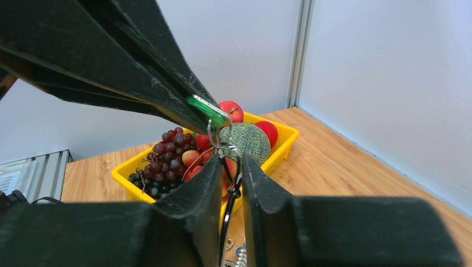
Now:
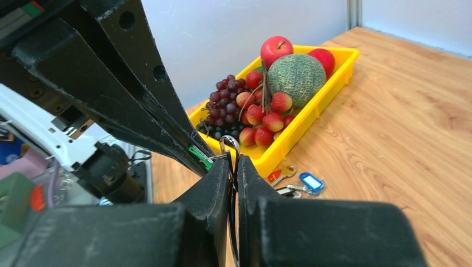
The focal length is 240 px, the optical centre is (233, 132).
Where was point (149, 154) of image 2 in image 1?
[56, 202]
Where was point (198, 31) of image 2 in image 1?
hidden
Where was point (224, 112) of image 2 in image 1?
[166, 167]
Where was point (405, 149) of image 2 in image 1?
hidden
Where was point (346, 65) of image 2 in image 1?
[288, 143]
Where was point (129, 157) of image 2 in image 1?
[30, 201]
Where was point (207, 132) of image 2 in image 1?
[143, 185]
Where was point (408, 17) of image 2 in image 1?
[334, 111]
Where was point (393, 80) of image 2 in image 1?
[322, 163]
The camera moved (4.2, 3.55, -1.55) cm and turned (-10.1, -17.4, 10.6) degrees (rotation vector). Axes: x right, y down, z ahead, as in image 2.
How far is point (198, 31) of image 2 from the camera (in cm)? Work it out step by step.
In image 1: hidden, so can't triangulate
Depth ≈ 64.5 cm
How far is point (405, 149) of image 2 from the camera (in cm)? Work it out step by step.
In image 1: hidden, so can't triangulate
Depth ≈ 38.5 cm
